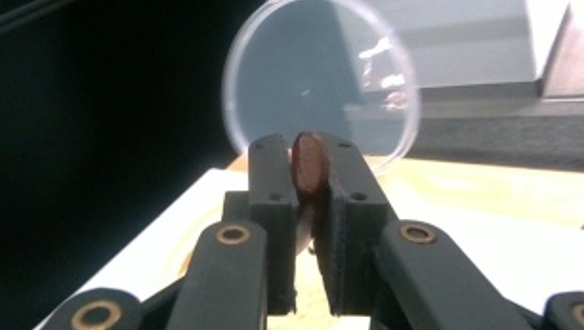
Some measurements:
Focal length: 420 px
Say the depth of the spot at x=483, y=81. (in cm) Answer in JSON. Answer: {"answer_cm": 181.9}
Work out how far the spoon at pixel x=308, y=165 is from the camera's viewpoint. (in cm) Answer in JSON. Answer: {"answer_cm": 9.6}
In this image, is the spot at x=60, y=254 over 160 centimetres away from the camera? Answer in JSON. Answer: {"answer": false}
